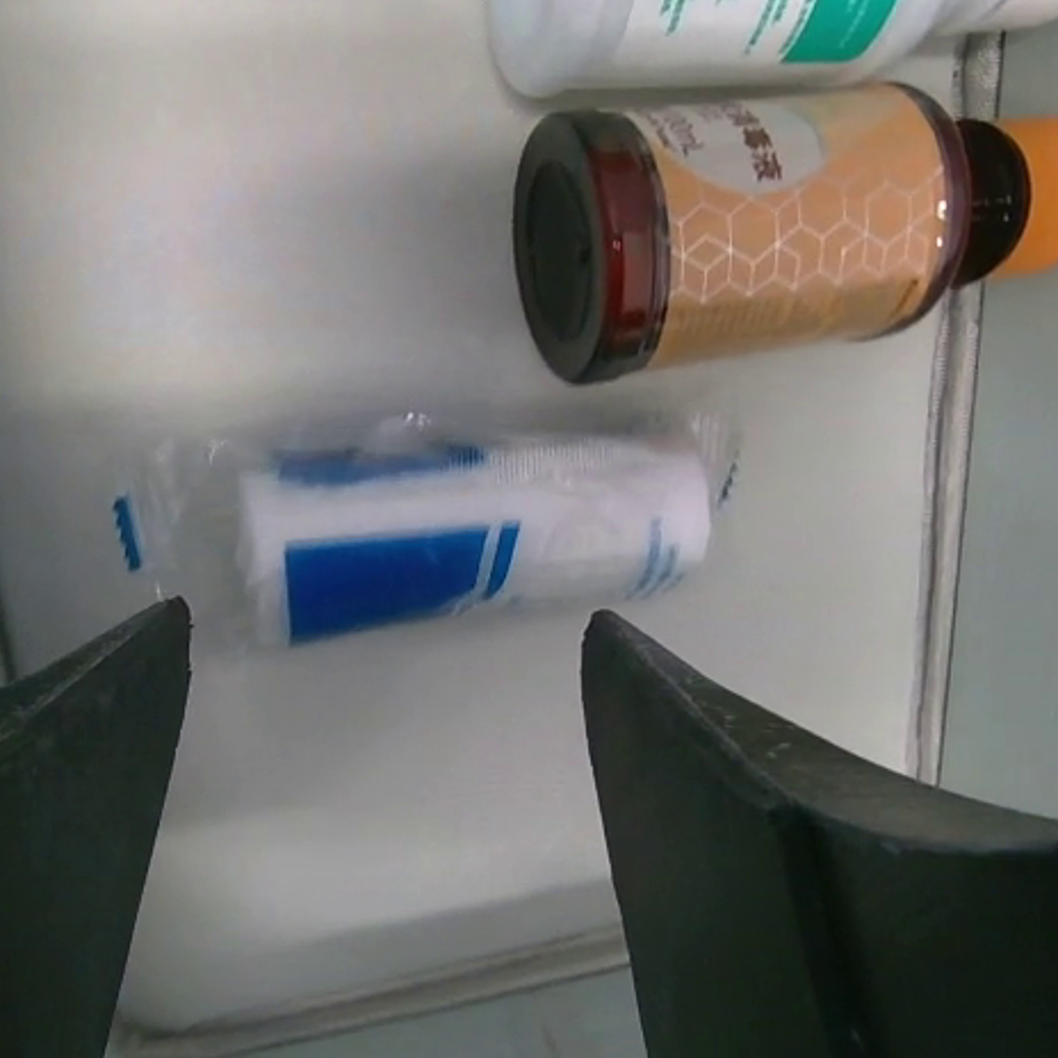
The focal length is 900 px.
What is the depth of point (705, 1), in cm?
12.9
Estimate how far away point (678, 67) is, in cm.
13.7
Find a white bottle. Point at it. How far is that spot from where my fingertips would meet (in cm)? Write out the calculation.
Where the fingertips would meet: at (383, 622), depth: about 14.9 cm
White bottle: at (575, 26), depth: about 13.4 cm
Ahead = object depth - fingertip depth = 13.4 - 14.9 = -1.5 cm
Right of the fingertips: about 3.0 cm
Down from the fingertips: about -9.2 cm
Total distance = sqrt(ahead^2 + right^2 + down^2) = sqrt((-1.5)^2 + 3.0^2 + (-9.2)^2) = 9.8 cm
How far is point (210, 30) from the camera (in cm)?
15.4
